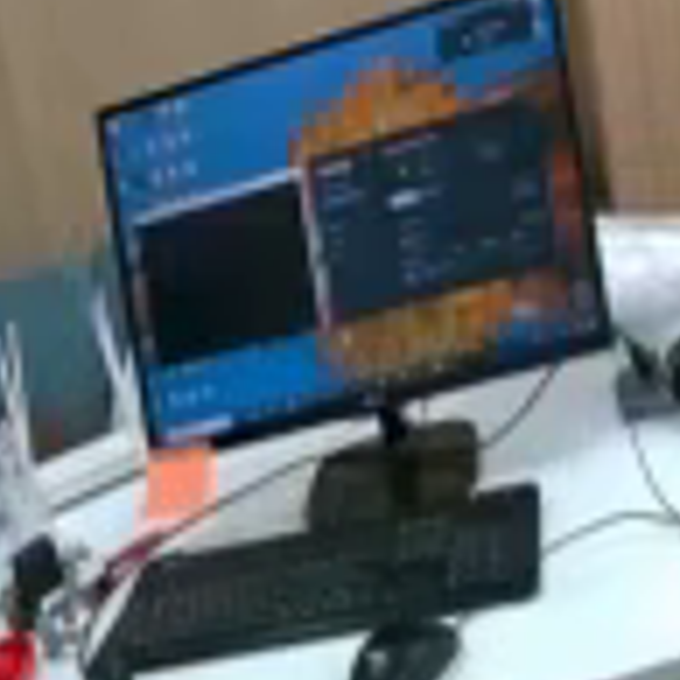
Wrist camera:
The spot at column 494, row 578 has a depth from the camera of 88.8cm.
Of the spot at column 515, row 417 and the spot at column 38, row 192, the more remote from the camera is the spot at column 38, row 192.
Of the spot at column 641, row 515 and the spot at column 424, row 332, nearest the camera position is the spot at column 641, row 515.
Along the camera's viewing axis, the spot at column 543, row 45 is 102.9cm out.
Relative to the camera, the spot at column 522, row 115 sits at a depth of 104.1cm.
